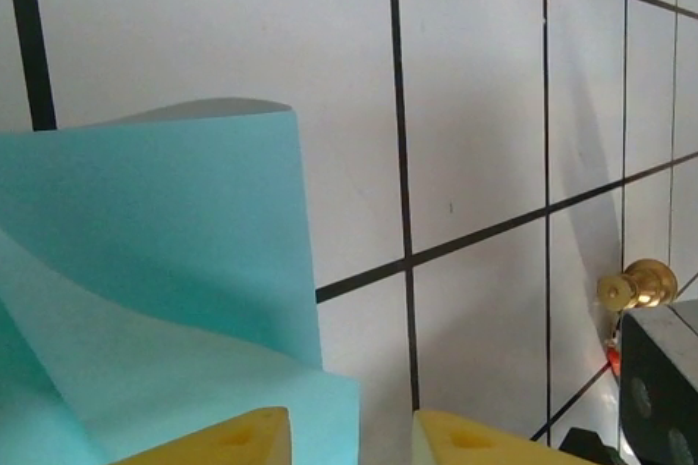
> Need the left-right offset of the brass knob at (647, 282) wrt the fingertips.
Right by 16cm
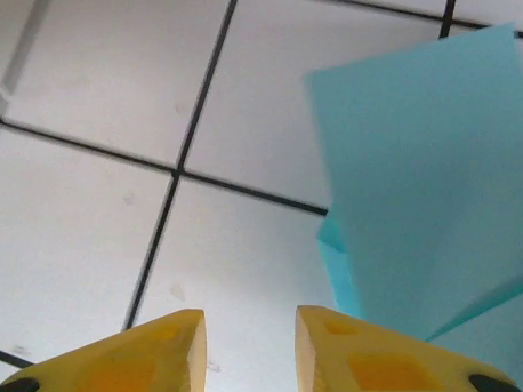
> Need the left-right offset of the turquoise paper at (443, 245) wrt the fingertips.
Right by 8cm
